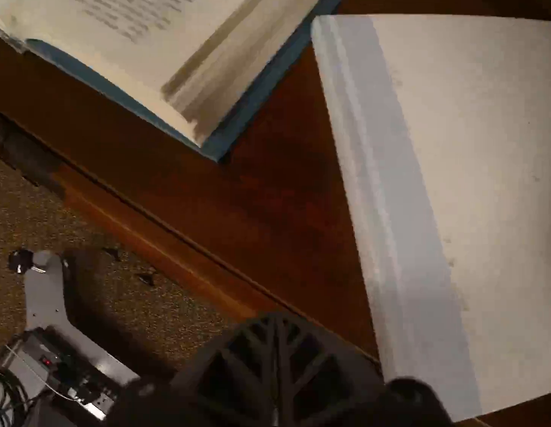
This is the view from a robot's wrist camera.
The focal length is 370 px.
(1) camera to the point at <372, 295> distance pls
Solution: about 7.0 inches
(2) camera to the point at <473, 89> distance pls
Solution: about 8.5 inches
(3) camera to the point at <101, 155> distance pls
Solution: about 8.4 inches
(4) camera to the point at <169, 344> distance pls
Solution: about 35.1 inches
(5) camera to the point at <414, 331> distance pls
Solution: about 6.6 inches
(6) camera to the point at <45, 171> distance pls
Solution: about 8.7 inches
